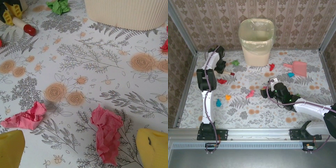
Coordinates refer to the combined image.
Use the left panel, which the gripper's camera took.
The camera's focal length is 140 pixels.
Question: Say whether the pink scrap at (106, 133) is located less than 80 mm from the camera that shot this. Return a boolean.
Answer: False

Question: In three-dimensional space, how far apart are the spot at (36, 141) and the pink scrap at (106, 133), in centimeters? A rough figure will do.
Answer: In the real scene, the spot at (36, 141) and the pink scrap at (106, 133) are separated by 11 cm, point to point.

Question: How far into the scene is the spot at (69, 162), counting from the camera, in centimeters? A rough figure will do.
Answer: From where the picture was taken, the spot at (69, 162) is about 19 cm away.

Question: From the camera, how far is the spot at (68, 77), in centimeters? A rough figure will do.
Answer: Looking through the camera, the spot at (68, 77) is about 27 cm away.

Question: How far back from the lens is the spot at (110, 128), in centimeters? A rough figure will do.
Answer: The camera is separated from the spot at (110, 128) by 18 cm.

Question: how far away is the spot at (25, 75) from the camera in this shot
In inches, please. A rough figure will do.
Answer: Looking through the camera, the spot at (25, 75) is about 11 in away.

